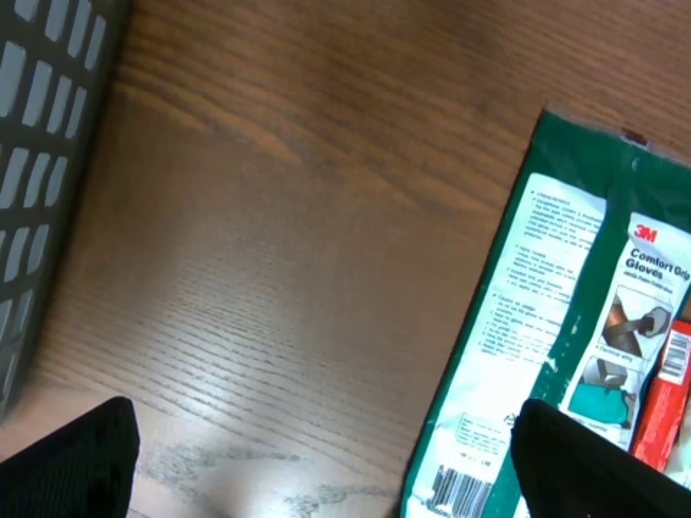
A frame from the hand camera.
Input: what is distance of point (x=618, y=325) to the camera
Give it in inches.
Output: I'd say 11.8 in.
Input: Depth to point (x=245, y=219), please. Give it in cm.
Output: The depth is 29.0 cm.
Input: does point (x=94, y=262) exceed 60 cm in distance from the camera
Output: no
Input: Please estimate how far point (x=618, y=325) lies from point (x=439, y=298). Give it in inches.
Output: It comes to 4.4 in.
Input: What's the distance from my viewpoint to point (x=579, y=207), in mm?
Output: I'd estimate 298 mm.
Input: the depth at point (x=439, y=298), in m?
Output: 0.306 m.
